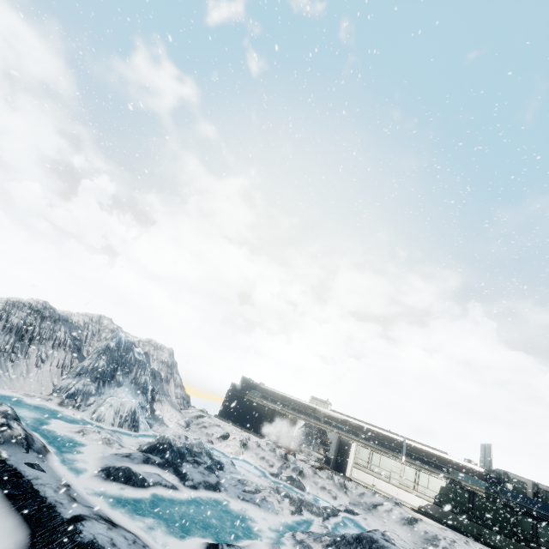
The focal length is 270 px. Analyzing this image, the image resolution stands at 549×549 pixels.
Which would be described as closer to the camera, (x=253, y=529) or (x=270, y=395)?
(x=253, y=529)

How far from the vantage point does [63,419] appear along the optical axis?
49.2 feet

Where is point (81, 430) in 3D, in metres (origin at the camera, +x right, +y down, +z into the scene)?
(-9.67, 7.78, 13.72)

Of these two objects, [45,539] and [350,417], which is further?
[350,417]

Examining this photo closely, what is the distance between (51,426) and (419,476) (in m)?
25.6

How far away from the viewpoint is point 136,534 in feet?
26.3

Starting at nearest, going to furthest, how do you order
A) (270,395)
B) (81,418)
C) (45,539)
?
(45,539) → (81,418) → (270,395)

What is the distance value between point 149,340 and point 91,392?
10.7 meters

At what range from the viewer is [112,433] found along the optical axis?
1501 centimetres

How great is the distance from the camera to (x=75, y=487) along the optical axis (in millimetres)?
9102

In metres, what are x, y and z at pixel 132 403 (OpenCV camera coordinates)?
(-9.42, 8.57, 18.22)

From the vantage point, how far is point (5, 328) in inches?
697

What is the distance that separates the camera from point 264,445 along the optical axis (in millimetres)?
23484

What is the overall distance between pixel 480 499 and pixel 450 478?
2.00 meters

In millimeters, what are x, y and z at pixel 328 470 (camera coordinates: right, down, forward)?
(4465, 16323, 22859)

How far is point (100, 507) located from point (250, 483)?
8856 mm

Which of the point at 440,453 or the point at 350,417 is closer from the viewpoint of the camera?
the point at 440,453

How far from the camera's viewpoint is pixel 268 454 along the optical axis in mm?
22453

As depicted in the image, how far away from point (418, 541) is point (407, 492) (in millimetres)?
5670

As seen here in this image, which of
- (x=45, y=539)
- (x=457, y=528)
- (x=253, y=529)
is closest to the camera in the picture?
(x=45, y=539)

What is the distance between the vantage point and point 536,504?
1923 centimetres

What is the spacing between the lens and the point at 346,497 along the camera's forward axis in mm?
19969

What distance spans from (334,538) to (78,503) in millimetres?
9536
